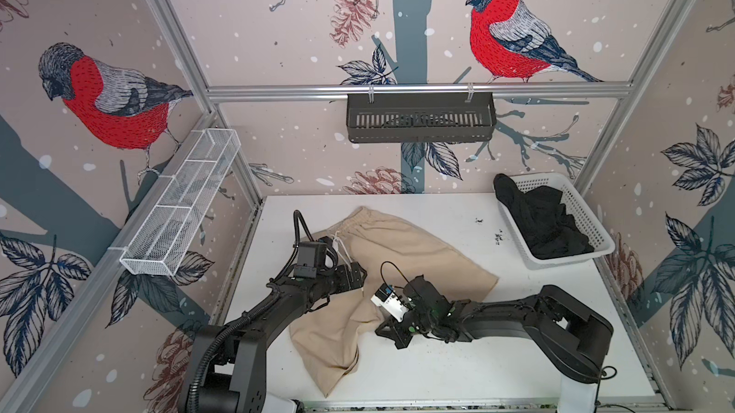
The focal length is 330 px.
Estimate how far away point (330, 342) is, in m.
0.868
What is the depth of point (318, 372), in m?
0.797
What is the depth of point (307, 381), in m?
0.825
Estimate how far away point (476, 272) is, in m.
1.018
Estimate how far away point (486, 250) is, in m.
1.069
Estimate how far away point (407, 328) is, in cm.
78.0
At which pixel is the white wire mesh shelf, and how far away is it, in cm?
(192, 174), 85.9 cm
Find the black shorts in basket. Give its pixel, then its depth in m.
(540, 214), 1.100 m
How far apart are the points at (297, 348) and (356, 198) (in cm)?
58.4
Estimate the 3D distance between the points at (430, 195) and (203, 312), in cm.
82.5
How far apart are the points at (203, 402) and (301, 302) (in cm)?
22.0
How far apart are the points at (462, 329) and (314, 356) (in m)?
0.396
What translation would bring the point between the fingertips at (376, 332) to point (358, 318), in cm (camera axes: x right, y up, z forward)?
-5.0, 3.3, 1.8
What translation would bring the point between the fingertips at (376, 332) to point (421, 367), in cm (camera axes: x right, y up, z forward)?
11.5, -8.3, -1.7
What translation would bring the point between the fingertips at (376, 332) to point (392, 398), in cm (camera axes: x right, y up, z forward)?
4.3, -13.9, -6.0
